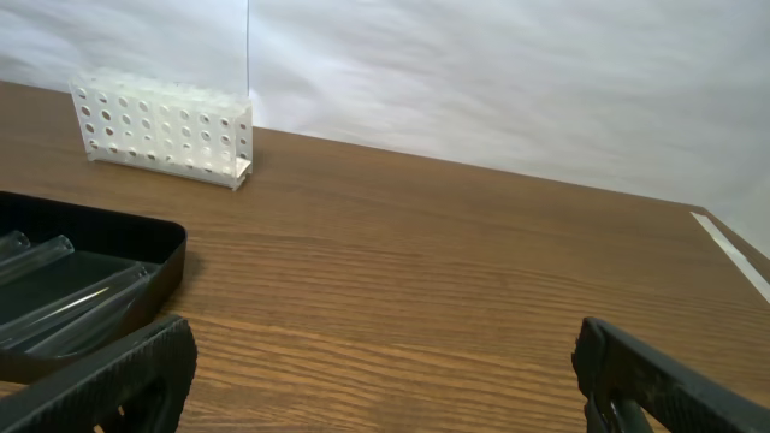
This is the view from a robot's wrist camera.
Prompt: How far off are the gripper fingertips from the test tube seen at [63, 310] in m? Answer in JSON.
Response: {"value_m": 0.299}

